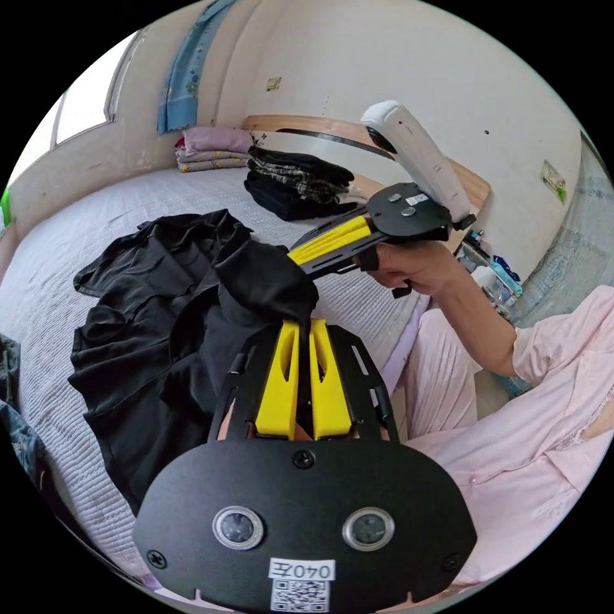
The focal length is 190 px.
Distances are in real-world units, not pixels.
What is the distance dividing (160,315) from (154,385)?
15.3cm

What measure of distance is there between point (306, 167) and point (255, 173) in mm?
309

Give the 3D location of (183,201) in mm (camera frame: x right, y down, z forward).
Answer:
(-659, -568, 772)

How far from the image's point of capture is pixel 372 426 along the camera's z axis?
0.191 feet

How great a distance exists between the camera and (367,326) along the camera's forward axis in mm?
452

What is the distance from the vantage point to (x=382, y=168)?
1057 millimetres

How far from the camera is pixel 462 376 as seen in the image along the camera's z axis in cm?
37.0

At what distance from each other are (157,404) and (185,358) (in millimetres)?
91

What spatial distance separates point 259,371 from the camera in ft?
0.267

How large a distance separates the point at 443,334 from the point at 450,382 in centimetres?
13.8

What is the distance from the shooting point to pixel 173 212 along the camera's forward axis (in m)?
0.662

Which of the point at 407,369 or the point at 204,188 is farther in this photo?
the point at 204,188

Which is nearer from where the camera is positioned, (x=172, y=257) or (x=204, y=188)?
(x=172, y=257)

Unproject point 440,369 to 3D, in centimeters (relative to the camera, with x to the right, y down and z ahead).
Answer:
(36.4, 16.6, 41.0)

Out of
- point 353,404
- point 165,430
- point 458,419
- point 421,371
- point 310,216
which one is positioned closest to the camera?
point 353,404

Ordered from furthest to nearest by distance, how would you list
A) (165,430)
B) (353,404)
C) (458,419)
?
(458,419) → (165,430) → (353,404)

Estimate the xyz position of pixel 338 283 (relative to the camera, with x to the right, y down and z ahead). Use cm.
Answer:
(9.1, -7.0, 53.7)

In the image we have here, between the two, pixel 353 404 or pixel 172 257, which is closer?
pixel 353 404

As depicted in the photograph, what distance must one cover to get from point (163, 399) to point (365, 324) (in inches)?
17.67

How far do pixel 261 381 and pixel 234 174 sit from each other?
70.46 inches

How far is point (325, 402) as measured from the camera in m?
0.069

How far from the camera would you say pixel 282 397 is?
70 millimetres

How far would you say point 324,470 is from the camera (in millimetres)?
41
